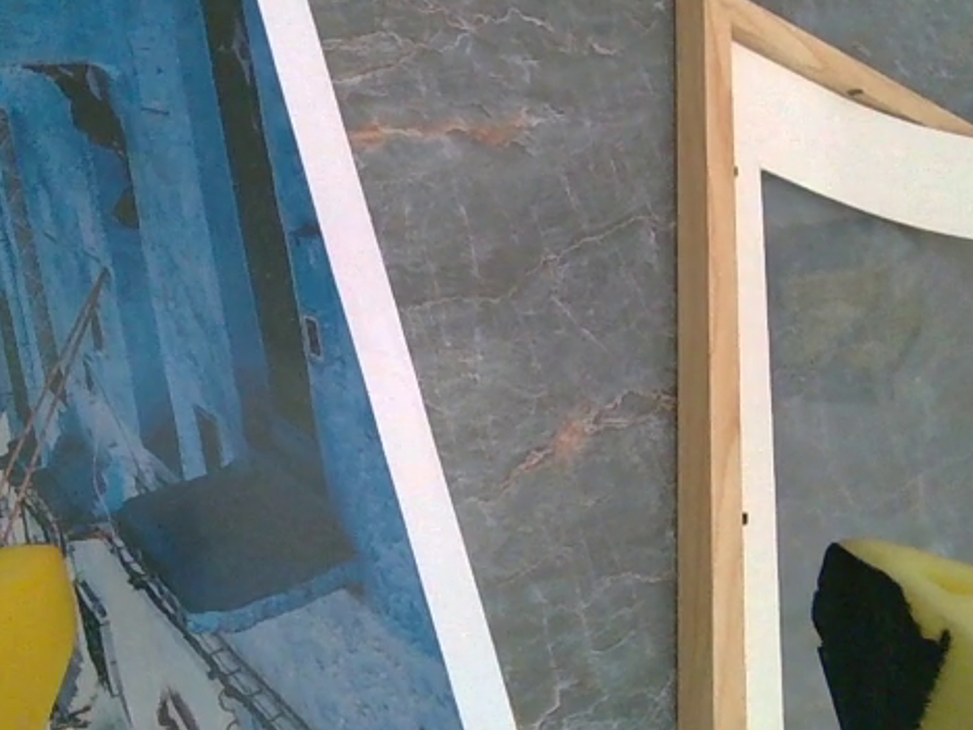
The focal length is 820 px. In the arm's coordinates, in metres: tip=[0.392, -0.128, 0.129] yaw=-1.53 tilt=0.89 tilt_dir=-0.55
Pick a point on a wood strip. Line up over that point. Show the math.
Wood strip: at (712, 583)
Going straight down, the gripper lands at: (164, 541)
Offset right in the picture ~ 0.168 m
Offset up in the picture ~ -0.020 m
Picture right, in the arm's axes = (cos(yaw), sin(yaw)) = (cos(-1.53), sin(-1.53)) = (0.041, -0.999)
Picture up, in the arm's axes = (-sin(yaw), cos(yaw)) = (0.999, 0.041)
Move = offset right * picture right + offset up * picture up = 0.168 * (0.041, -0.999) + (-0.020) * (0.999, 0.041) = (-0.013, -0.169) m
Target = tip + move = (0.392, -0.128) + (-0.013, -0.169) = (0.379, -0.297) m
Length of the move = sqrt((-0.013)**2 + (-0.169)**2) = 0.169 m
Already lined up (within 0.02 m)? 0.169 >= 0.02, so no
